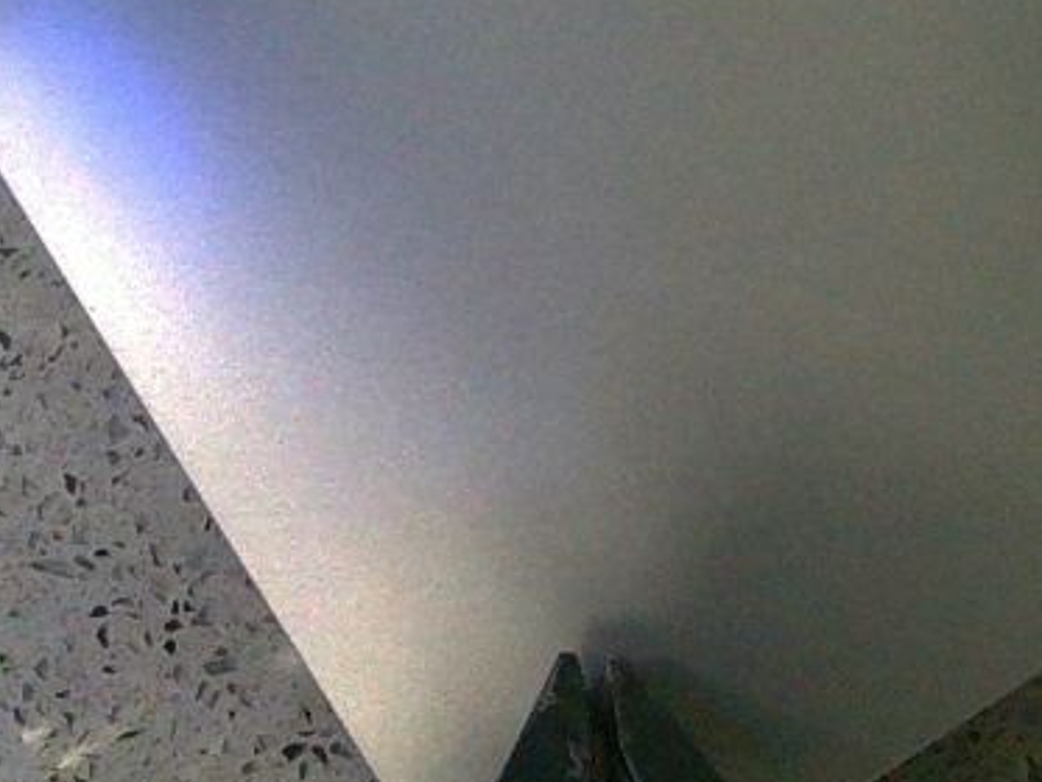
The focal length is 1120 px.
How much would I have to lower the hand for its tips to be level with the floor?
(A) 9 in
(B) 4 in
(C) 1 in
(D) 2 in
C
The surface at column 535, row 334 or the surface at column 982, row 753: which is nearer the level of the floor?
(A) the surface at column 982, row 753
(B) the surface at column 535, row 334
A
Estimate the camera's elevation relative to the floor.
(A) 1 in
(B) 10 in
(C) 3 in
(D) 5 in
D
